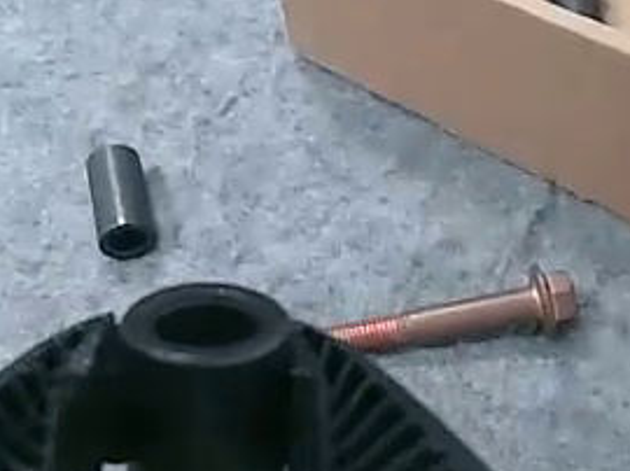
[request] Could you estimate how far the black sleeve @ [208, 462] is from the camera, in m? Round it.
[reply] 0.12 m
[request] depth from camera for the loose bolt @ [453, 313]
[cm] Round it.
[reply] 28 cm
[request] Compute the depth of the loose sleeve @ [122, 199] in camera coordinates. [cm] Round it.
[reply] 31 cm
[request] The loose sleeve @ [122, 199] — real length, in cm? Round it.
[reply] 4 cm
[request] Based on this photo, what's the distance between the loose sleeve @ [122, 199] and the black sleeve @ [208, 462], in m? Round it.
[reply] 0.20 m
